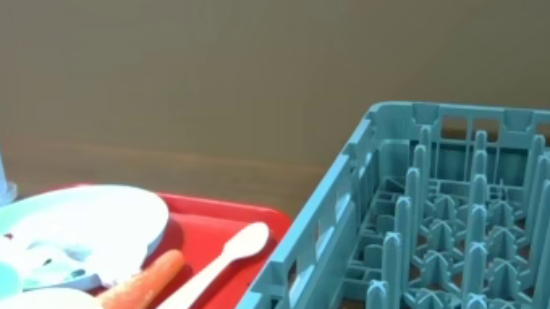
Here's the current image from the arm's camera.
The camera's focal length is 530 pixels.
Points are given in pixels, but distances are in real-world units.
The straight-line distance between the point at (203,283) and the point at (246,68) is 30.4cm.
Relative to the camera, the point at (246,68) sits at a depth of 64.4cm.
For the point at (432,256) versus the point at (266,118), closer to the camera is the point at (432,256).
